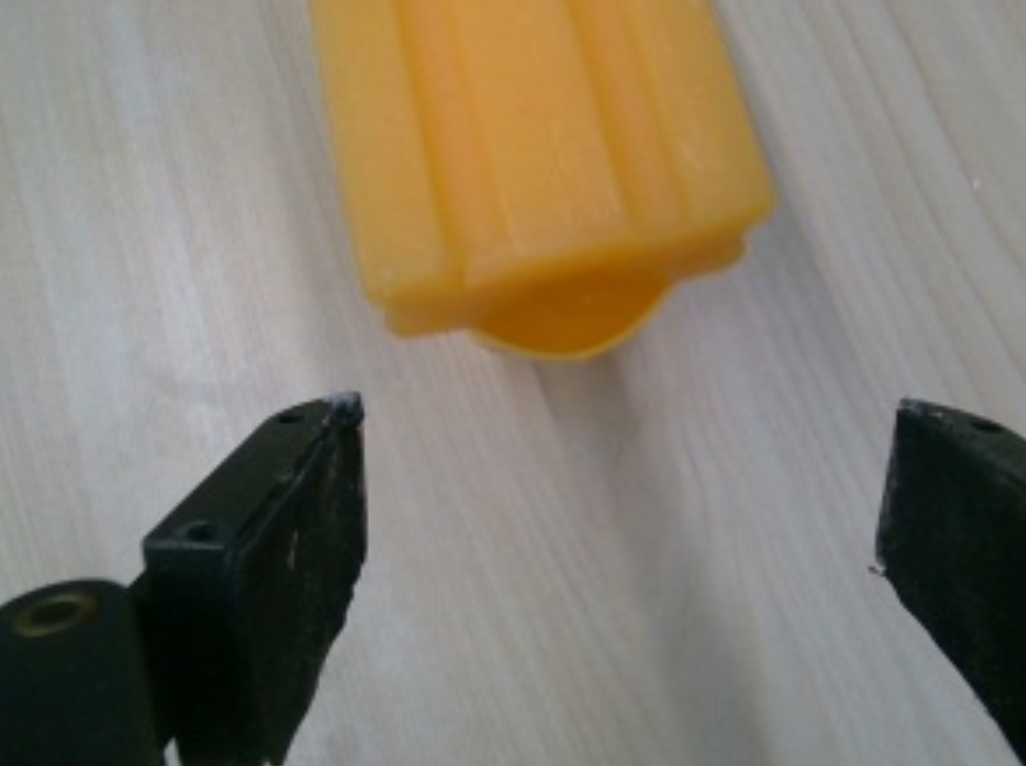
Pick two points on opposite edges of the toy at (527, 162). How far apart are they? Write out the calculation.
Physical span ≈ 7.6 cm
Edge pixels: (337, 162), (765, 162)
Apparent span = 765 - 337 = 428 px
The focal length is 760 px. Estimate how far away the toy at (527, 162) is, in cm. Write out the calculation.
Depth = focal length × physical span / apparent span = 760 × 7.6 / 428 = 13.5 cm
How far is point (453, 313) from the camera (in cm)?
14.1
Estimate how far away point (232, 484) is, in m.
0.074
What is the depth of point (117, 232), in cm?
22.3
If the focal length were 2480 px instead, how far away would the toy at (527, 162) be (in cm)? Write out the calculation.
Depth = focal length × physical span / apparent span = 2480 × 7.6 / 428 = 44.0 cm
